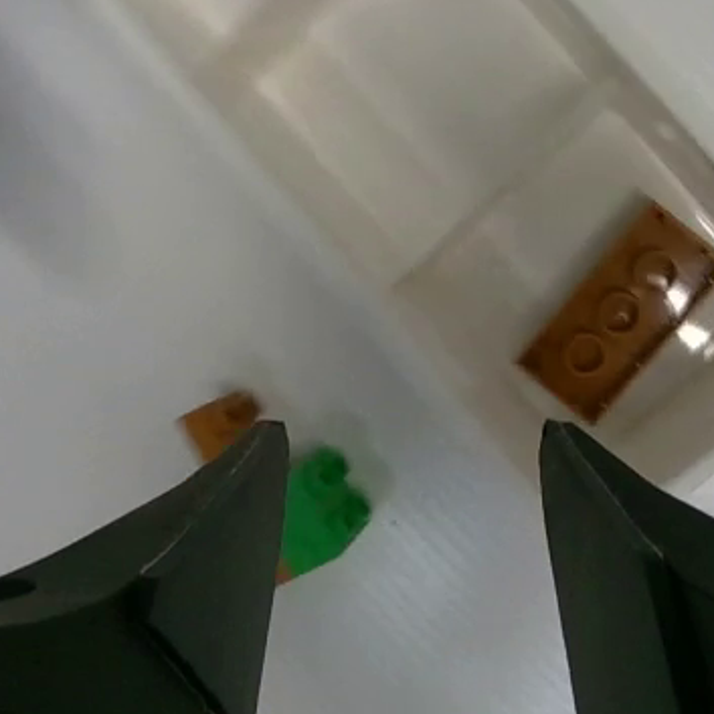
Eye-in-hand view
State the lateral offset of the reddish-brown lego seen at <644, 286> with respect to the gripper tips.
Close to 68 millimetres right.
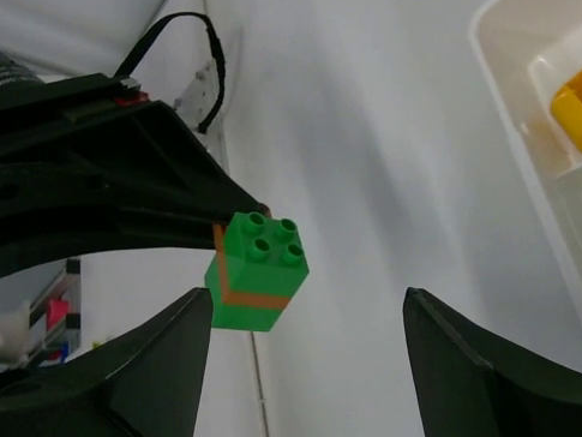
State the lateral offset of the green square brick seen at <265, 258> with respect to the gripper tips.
Close to 18 millimetres left.
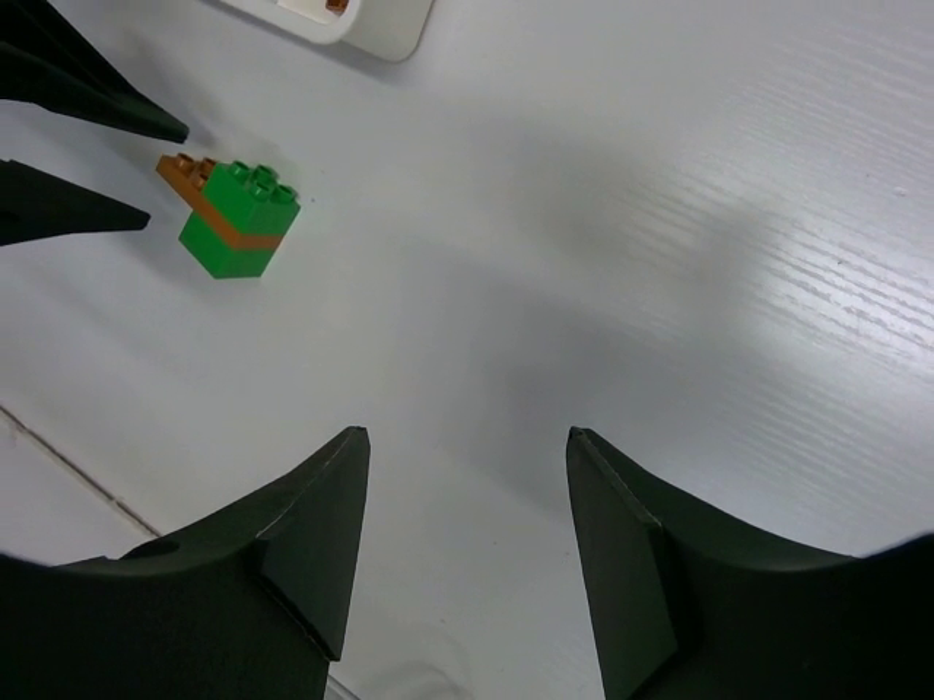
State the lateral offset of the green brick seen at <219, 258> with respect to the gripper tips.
Close to 123 millimetres left.
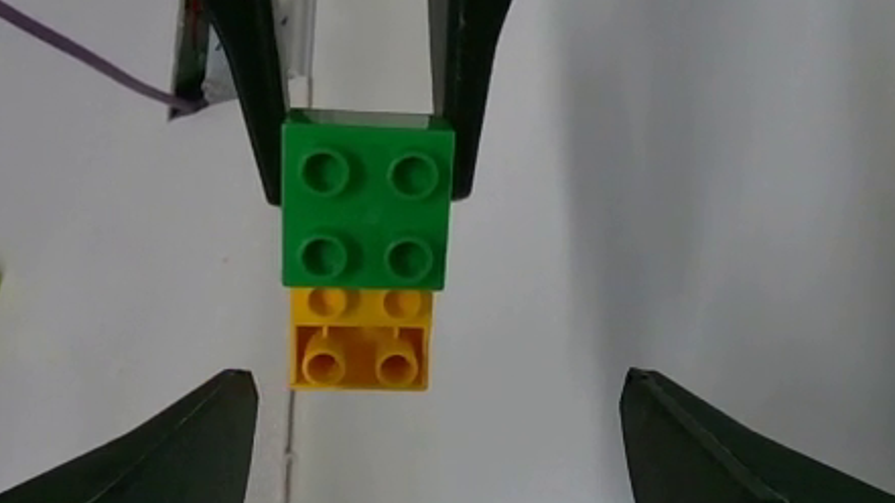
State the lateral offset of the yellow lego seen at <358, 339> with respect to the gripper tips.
Close to 17 millimetres left.
